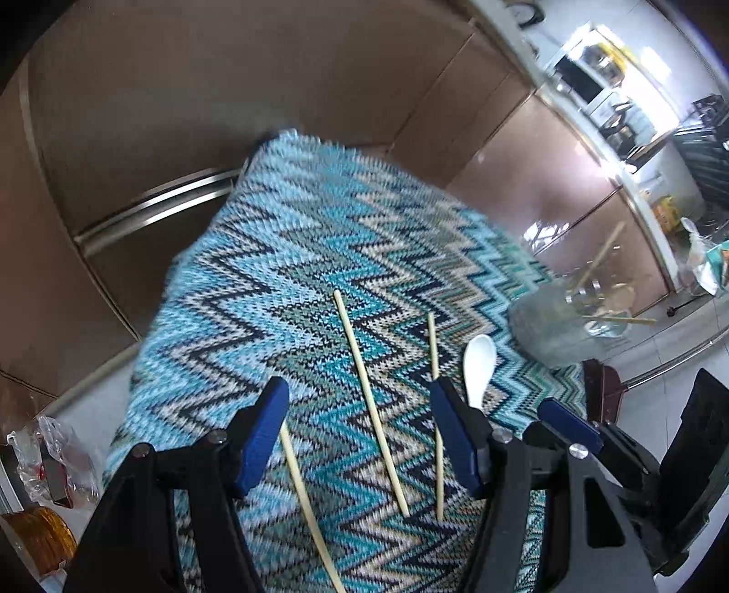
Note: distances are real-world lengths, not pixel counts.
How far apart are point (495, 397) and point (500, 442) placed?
0.728 ft

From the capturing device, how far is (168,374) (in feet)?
0.496

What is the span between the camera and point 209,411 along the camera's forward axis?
15.5 centimetres

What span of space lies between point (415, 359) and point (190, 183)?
1.046 ft

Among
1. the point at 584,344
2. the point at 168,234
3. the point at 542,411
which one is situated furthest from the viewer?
the point at 168,234

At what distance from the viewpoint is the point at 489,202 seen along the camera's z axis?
0.971 meters

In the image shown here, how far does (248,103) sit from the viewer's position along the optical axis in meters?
0.225

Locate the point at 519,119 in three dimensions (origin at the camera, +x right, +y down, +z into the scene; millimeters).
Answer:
(565, -668, 710)

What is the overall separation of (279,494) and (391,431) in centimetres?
9.9

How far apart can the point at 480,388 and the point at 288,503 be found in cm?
20.1

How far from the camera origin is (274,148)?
0.940ft

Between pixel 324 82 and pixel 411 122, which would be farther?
pixel 411 122

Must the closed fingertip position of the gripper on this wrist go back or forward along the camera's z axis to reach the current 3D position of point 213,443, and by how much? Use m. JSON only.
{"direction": "back", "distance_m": 0.058}

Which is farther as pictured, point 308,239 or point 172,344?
point 308,239

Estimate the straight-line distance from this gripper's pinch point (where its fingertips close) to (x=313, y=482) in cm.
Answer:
9.7

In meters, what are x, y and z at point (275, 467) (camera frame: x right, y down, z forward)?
(-0.057, 0.107, 0.158)

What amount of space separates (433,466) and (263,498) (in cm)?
13.8

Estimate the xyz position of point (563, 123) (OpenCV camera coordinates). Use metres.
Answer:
(0.690, -0.625, 0.604)

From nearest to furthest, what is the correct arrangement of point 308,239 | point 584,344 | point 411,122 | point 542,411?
point 542,411
point 308,239
point 584,344
point 411,122

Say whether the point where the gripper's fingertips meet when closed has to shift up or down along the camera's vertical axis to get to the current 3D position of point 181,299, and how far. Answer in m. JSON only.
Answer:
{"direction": "up", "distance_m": 0.041}

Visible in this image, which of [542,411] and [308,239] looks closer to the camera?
[542,411]

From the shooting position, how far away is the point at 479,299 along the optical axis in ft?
1.046

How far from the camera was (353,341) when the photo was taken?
0.220 m

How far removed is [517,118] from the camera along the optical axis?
710 millimetres

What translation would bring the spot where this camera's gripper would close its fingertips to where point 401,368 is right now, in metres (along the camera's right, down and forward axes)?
(0.034, 0.017, 0.101)

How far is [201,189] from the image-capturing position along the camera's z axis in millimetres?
283

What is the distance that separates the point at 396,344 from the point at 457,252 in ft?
0.556
